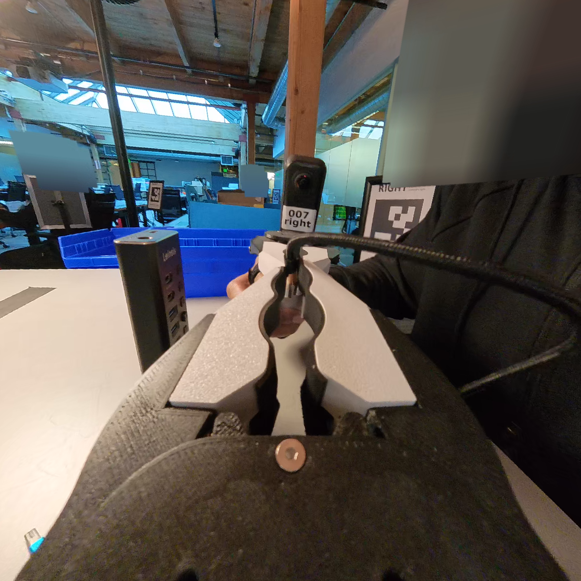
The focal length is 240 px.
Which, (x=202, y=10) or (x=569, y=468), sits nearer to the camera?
(x=569, y=468)

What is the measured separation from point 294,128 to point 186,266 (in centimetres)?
152.0

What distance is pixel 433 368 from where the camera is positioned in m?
0.07

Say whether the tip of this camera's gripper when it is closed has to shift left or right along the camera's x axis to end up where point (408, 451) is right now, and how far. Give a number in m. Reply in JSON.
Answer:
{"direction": "right", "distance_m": 0.025}

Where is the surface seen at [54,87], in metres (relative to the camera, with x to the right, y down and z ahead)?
(-4.239, -3.651, 4.386)

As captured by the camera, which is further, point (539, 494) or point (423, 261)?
point (539, 494)

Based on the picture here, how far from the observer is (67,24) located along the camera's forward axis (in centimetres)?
379.3

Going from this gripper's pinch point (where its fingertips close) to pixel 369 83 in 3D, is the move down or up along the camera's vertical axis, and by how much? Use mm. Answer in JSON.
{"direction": "up", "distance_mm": 2580}

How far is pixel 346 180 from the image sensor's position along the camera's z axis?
12.659ft

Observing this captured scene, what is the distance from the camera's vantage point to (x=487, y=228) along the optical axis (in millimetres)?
277

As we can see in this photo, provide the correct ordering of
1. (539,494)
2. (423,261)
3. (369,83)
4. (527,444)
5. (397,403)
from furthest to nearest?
(369,83) > (527,444) > (539,494) > (423,261) > (397,403)

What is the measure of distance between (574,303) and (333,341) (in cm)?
6.6

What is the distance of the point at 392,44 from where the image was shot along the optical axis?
2.59 meters

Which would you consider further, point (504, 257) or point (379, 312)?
point (504, 257)

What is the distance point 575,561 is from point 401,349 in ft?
0.69

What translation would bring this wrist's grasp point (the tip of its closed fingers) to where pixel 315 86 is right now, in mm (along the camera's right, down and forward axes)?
(156, -1241, 1351)

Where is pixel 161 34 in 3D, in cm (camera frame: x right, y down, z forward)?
(-213.5, -421.8, 402.3)

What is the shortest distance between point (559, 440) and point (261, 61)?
6.26m

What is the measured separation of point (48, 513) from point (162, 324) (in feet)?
0.44

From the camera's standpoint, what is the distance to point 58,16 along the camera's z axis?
3.63m

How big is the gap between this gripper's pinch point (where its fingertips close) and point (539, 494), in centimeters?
25.0

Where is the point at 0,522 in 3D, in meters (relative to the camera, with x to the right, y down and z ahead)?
(-0.178, 0.143, 0.150)

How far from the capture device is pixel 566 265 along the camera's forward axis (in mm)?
206

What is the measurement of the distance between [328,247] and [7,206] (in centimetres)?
286.4

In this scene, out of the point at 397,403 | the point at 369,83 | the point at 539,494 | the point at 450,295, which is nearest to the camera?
the point at 397,403

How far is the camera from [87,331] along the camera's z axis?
346 millimetres

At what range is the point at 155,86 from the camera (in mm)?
4706
